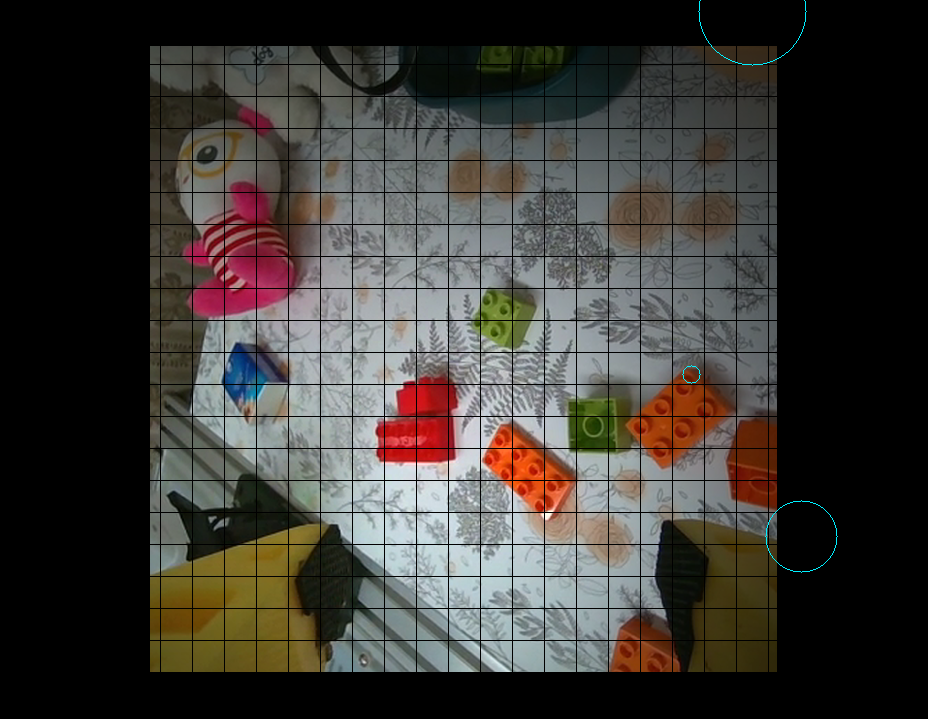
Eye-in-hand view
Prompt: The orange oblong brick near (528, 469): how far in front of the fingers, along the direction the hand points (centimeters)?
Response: About 21 cm.

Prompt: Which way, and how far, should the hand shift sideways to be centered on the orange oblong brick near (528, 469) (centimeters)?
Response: For the orange oblong brick near (528, 469): 2 cm right.

